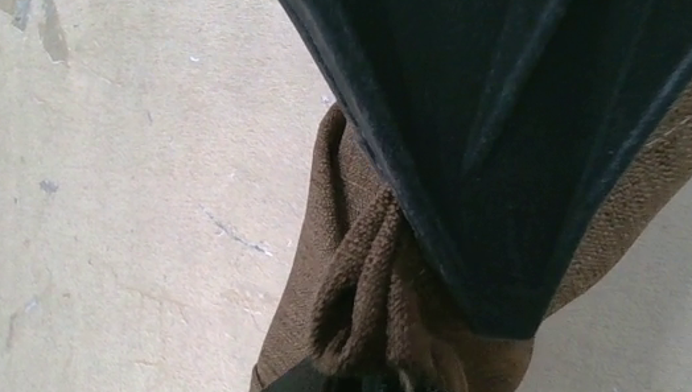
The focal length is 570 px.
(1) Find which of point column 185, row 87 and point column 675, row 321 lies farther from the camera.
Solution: point column 185, row 87
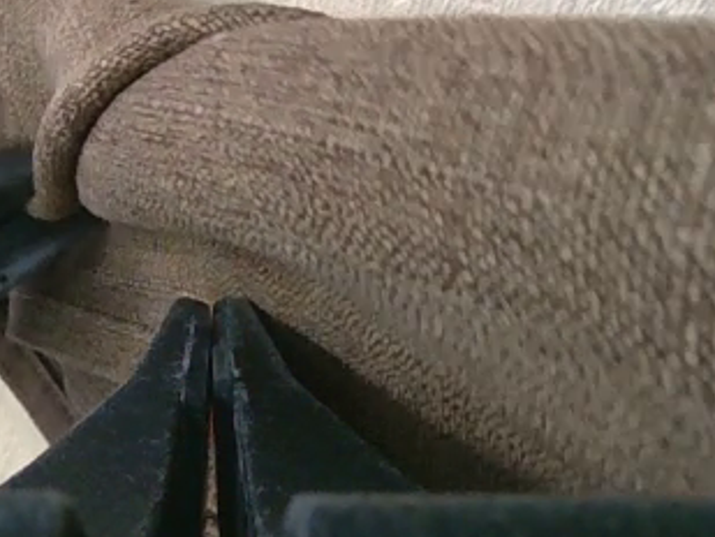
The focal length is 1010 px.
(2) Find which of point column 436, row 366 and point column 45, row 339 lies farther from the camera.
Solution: point column 45, row 339
